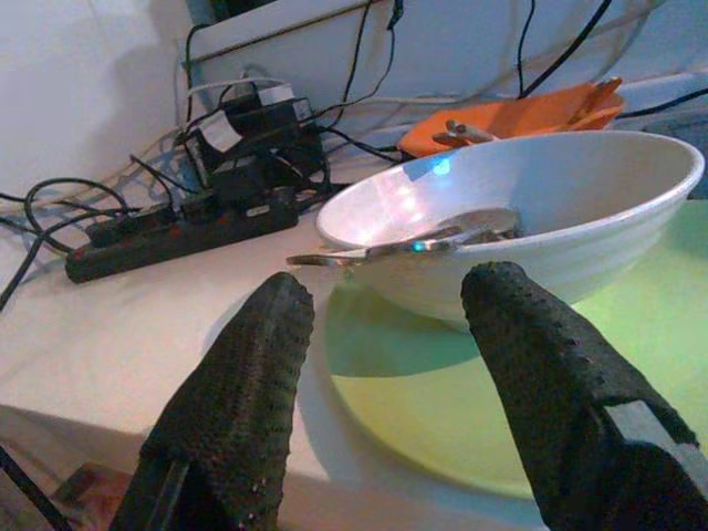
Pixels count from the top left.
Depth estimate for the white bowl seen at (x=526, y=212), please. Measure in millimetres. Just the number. 251
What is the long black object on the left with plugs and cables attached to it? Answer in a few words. A power strip
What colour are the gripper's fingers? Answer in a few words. Black or very dark grey
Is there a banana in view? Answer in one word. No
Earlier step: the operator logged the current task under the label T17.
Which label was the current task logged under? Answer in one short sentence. The current task was logged under the label T17.
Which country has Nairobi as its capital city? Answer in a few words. Kenya
